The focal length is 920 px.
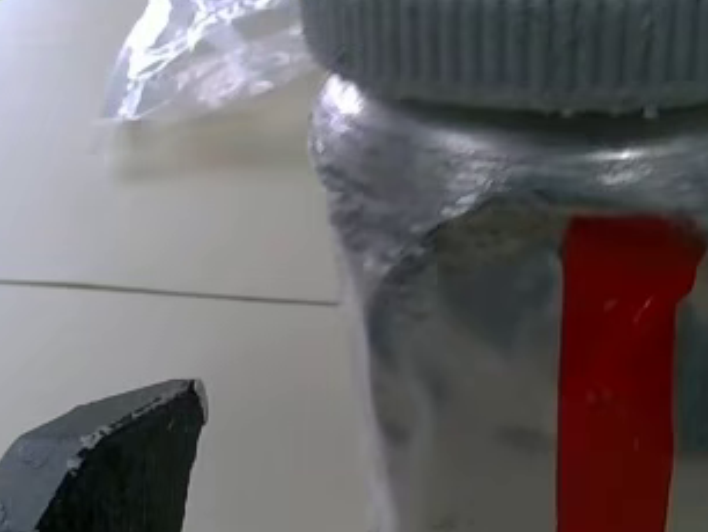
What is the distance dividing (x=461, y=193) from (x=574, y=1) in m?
0.02

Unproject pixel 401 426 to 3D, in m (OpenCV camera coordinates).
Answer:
(0.004, 0.015, 0.084)

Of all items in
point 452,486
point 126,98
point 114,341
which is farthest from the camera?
point 126,98

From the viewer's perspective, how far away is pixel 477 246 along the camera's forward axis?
0.07m

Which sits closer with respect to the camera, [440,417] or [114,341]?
[440,417]

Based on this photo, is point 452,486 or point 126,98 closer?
point 452,486

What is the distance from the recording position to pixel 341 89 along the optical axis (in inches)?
3.13

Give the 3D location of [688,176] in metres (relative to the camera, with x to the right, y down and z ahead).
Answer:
(0.025, -0.007, 0.066)

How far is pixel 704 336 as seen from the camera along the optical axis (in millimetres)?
71

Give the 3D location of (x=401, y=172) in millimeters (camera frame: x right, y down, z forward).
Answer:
(4, -7, 73)

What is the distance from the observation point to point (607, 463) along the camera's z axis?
77 millimetres

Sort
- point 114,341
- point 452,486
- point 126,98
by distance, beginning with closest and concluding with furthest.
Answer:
point 452,486 → point 114,341 → point 126,98

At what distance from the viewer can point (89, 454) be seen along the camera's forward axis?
74 mm

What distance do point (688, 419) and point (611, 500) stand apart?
0.01 metres

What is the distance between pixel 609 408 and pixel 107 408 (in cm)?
4.7

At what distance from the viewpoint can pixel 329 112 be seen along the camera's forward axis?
8.1 centimetres

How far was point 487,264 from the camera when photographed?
0.227 ft

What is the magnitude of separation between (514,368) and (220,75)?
0.26 meters

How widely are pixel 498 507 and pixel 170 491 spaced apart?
0.03 metres

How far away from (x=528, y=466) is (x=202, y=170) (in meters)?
0.23

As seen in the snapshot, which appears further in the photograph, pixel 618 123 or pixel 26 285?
pixel 26 285

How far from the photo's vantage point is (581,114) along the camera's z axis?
0.220 ft

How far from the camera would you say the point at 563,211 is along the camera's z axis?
0.226 feet
